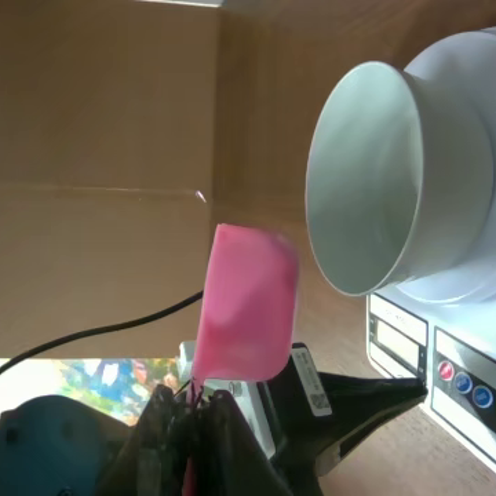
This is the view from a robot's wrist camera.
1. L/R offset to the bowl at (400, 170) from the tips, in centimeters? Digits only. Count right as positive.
+11.7
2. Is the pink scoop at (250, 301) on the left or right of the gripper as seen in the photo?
right
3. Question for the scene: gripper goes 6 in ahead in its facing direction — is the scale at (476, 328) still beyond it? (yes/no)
no
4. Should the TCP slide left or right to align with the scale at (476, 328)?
right
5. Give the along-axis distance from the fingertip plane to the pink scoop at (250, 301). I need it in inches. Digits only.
0.8
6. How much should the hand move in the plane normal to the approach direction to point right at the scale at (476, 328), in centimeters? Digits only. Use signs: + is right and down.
[+14.3, +6.4]
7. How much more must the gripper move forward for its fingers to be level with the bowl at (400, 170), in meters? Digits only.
0.190
